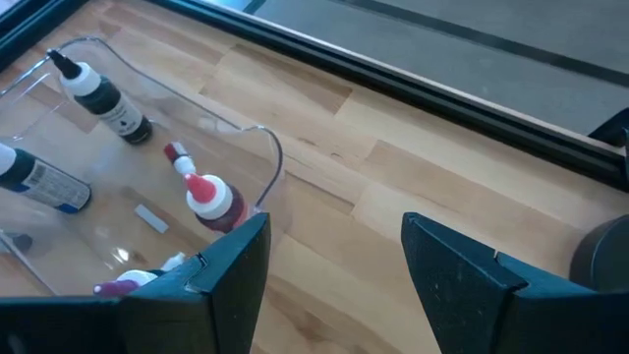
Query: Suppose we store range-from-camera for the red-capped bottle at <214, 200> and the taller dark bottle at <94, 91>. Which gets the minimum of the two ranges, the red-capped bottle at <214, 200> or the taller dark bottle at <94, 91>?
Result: the red-capped bottle
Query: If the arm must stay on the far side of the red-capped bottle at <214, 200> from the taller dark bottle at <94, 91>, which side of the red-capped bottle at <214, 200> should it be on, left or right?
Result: right
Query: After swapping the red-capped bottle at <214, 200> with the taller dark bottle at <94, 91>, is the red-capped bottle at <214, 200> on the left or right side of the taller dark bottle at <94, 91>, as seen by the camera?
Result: left
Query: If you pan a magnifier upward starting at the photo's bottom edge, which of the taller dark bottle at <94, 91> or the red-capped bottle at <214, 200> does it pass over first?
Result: the red-capped bottle
